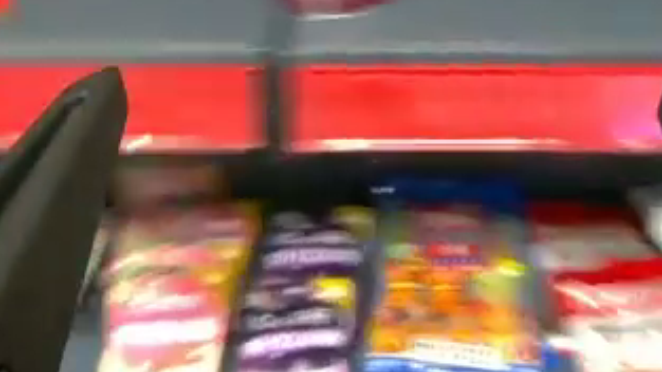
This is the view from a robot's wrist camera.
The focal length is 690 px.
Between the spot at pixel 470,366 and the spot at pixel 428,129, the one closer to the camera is the spot at pixel 428,129.
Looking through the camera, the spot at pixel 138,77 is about thirteen inches away.
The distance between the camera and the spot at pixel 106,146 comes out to five inches.
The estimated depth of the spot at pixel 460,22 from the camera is thirteen inches.
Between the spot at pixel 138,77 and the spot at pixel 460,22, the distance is six inches.
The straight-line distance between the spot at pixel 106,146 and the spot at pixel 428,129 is nine inches.
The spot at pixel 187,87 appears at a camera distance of thirteen inches.
